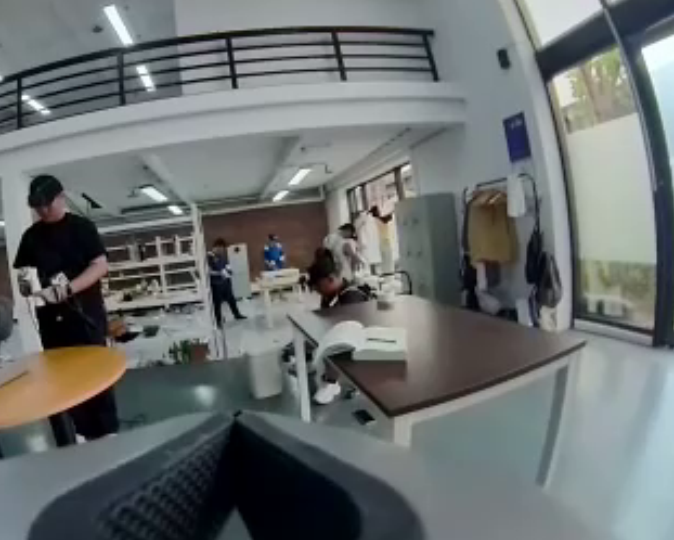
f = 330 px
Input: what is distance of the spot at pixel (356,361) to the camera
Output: 3.8 ft.
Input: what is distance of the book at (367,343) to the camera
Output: 3.9 ft.
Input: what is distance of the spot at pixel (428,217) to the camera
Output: 14.3 ft.
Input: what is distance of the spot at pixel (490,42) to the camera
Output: 10.4 ft.
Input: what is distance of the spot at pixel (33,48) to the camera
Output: 12.5 ft.
